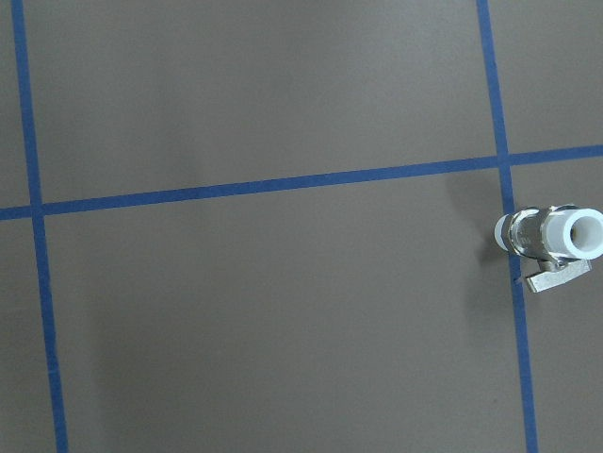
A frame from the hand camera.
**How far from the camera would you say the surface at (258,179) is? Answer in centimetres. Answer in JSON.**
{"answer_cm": 37.4}

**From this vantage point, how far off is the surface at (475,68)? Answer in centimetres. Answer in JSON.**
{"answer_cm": 37.6}

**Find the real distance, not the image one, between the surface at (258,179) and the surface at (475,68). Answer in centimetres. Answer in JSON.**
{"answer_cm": 20.9}

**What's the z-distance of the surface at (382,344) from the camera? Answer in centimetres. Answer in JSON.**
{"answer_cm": 37.6}

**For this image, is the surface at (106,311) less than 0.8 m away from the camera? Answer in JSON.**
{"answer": true}

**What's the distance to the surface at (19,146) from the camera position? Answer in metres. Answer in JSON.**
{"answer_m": 0.371}

